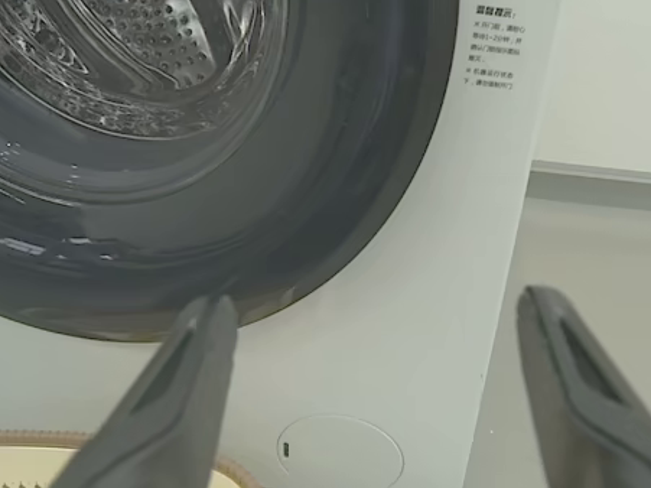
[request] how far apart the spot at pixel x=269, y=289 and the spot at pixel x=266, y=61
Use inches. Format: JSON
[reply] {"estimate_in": 5.6}
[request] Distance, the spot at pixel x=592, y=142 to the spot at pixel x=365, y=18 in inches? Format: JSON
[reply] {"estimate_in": 31.7}
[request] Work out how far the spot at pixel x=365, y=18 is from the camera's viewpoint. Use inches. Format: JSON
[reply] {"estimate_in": 14.5}
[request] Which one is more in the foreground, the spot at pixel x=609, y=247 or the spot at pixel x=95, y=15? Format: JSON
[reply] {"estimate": "spot at pixel x=95, y=15"}
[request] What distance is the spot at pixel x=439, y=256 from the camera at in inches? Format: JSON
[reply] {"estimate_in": 18.7}
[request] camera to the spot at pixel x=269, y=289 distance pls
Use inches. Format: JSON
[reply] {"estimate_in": 18.3}
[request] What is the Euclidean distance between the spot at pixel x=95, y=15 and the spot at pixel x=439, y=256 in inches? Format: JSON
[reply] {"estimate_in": 10.8}
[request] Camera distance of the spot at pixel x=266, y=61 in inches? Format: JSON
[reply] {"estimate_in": 17.3}
